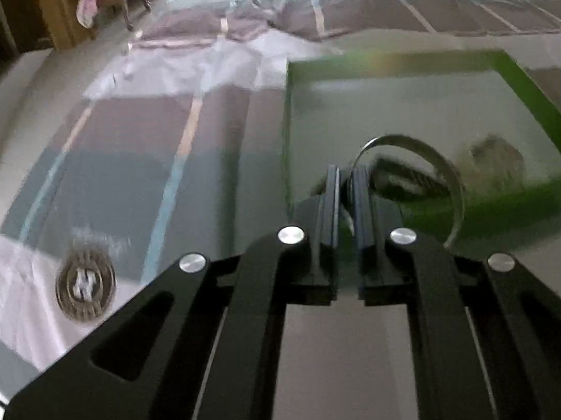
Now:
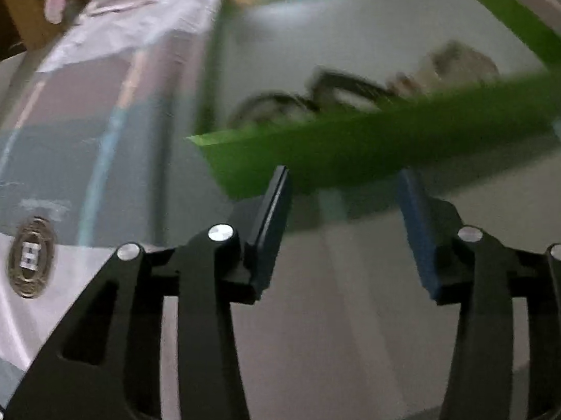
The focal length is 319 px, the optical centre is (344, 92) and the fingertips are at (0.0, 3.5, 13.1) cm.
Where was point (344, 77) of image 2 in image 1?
[397, 164]
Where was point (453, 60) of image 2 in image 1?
[487, 149]
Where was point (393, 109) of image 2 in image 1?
[438, 197]
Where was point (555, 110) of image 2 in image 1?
out of view
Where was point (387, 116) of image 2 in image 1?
[433, 204]
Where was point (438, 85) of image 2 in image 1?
[475, 175]
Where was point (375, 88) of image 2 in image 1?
[424, 176]
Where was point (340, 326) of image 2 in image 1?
[381, 361]
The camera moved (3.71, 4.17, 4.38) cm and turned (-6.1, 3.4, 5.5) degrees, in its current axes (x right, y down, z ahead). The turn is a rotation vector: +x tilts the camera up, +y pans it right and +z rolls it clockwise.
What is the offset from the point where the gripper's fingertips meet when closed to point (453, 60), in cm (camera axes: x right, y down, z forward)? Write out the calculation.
Match in image 1: (487, 149)
Lens distortion: too large to triangulate
Estimated depth ≈ 26.0 cm
Right of the camera ≈ 9.3 cm
Down from the camera ≈ -2.8 cm
Offset = (right, down, depth) − fingertips = (9.3, -2.8, 26.0) − (0.0, 3.5, 13.1) = (9.3, -6.3, 12.9) cm
Would the fingertips close on that exact spot? no
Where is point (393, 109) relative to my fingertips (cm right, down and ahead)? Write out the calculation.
Match in image 1: (438, 197)
Lens distortion: too large to triangulate
Estimated depth ≈ 16.9 cm
Right of the camera = (x − centre x) × depth / focal length = (393 − 344) × 16.9 / 319 = 2.6 cm
Down from the camera = (y − centre y) × depth / focal length = (109 − 92) × 16.9 / 319 = 0.9 cm
Offset = (right, down, depth) − fingertips = (2.6, 0.9, 16.9) − (0.0, 3.5, 13.1) = (2.6, -2.6, 3.8) cm
Would the fingertips close on that exact spot? no
